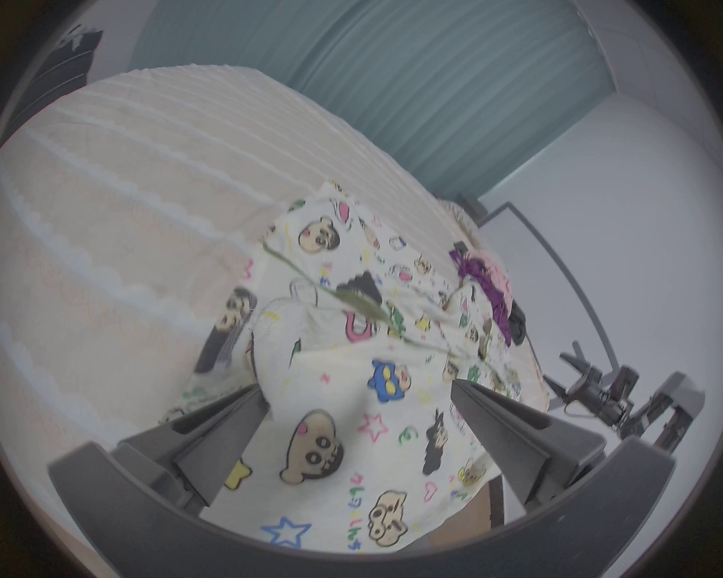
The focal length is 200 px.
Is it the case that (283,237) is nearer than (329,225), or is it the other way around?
(283,237)

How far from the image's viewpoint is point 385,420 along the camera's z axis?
0.140 meters

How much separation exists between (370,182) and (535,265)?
50.06 inches

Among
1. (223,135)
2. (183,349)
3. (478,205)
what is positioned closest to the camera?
(183,349)

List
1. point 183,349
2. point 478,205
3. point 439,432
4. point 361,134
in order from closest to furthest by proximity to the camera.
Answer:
point 183,349 < point 439,432 < point 361,134 < point 478,205

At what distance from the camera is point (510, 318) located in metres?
0.701

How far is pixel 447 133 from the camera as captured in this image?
1.135 metres

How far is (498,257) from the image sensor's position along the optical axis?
1.112m

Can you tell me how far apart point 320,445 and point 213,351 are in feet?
0.282

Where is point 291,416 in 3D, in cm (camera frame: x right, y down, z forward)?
(-4.1, 7.6, 10.0)

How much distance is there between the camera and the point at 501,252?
125.6 centimetres

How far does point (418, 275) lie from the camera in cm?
33.6

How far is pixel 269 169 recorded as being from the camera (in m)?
0.224

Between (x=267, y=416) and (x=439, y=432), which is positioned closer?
(x=267, y=416)

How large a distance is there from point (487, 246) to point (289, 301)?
123.8cm

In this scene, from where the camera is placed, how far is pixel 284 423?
0.095 m

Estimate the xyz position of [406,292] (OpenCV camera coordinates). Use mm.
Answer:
(57, 5, 237)

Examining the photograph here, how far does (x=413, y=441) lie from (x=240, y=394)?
0.495 feet

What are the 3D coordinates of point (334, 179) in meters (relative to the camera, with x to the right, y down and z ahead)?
(-0.048, -0.204, 0.335)

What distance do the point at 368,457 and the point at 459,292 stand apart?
34.9cm

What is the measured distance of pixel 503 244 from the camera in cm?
125.9

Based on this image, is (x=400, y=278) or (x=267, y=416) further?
(x=400, y=278)

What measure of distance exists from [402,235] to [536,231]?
1375 mm
